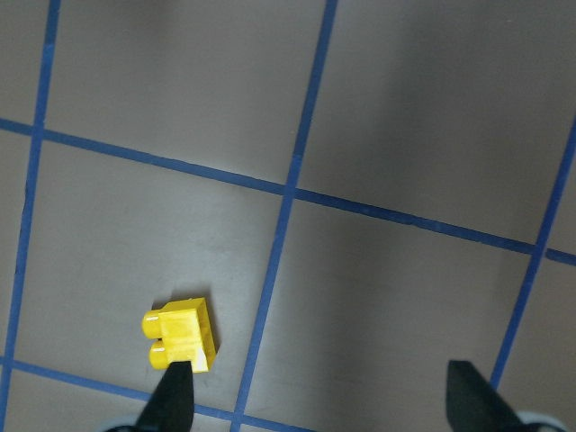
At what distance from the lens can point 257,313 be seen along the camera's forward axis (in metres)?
0.41

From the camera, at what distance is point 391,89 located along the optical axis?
0.37 metres

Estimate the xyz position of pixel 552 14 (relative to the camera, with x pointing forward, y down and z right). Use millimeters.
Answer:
(360, -176, 227)

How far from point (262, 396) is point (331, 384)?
0.07 m

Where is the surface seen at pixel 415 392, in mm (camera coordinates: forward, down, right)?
(421, 177, 126)

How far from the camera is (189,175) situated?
0.39 m

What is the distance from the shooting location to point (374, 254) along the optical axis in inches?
15.68

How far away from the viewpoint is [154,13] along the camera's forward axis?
1.202 feet

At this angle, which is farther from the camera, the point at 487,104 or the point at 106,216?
the point at 106,216

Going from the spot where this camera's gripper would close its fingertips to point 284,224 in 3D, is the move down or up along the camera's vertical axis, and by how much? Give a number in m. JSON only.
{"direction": "up", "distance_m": 0.051}

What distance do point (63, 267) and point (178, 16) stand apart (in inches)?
10.28

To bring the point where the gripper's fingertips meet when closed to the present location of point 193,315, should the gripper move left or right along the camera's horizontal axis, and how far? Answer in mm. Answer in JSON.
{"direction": "left", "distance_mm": 101}

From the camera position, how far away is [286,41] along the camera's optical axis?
36.8 cm

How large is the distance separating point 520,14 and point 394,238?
0.22m

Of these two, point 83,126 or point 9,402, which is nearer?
point 83,126

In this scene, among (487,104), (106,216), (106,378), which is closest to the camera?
(487,104)

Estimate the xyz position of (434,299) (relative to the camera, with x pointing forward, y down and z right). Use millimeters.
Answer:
(404, 79, 139)

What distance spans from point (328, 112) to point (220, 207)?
13.3 cm

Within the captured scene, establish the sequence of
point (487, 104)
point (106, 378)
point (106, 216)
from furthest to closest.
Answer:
point (106, 378), point (106, 216), point (487, 104)

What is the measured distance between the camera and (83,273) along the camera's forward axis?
16.10 inches

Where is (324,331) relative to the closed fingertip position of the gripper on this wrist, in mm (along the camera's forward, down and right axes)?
(252, 55, 21)

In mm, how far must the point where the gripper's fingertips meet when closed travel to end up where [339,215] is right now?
242

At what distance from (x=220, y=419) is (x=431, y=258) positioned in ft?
0.88

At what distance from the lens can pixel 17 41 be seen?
373mm

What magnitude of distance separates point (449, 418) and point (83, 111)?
38.0 centimetres

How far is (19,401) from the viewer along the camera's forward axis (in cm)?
43.5
